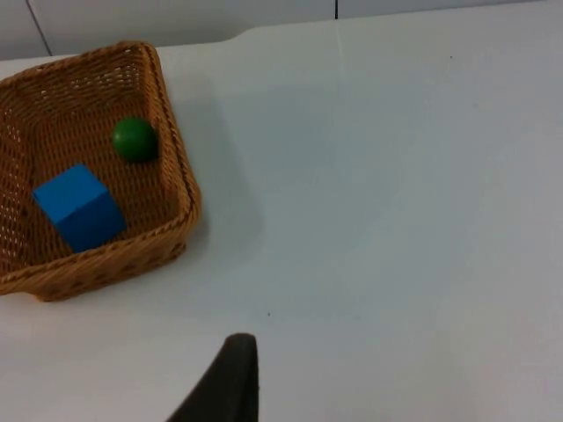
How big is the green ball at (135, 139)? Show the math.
Actual size ≈ 4.3 cm
Edges: (135, 118), (135, 162)
Size in pixels = 162 − 118 = 44 px
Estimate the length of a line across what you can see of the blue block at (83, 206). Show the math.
Actual size ≈ 4.9 cm
Edges: (55, 225), (107, 191)
Size in pixels = √((107 − 55)² + (225 − 191)²) = 62 px
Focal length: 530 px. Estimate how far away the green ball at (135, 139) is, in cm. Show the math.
Distance = focal length × actual size / size in pixels = 530 × 4.3 / 44 = 51.8 cm
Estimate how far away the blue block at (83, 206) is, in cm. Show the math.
Distance = focal length × actual size / size in pixels = 530 × 4.9 / 62 = 41.9 cm
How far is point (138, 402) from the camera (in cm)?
39.6
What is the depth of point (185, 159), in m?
0.476
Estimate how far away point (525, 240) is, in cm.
46.4
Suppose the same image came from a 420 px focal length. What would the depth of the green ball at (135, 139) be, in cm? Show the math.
Distance = focal length × actual size / size in pixels = 420 × 4.3 / 44 = 41.0 cm
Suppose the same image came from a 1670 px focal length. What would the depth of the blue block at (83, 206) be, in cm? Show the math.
Distance = focal length × actual size / size in pixels = 1670 × 4.9 / 62 = 132.0 cm
